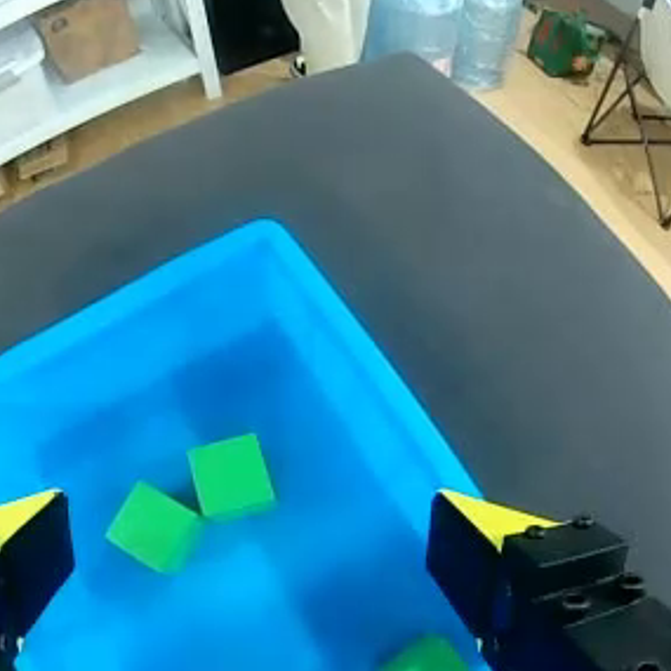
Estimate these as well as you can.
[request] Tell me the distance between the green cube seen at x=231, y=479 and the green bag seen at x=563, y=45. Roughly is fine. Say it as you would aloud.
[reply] One hundred eighty-two centimetres
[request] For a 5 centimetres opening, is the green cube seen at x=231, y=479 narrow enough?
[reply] Yes
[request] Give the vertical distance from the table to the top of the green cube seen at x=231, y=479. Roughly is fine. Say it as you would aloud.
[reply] Four centimetres
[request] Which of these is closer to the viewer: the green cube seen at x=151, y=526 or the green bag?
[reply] The green cube
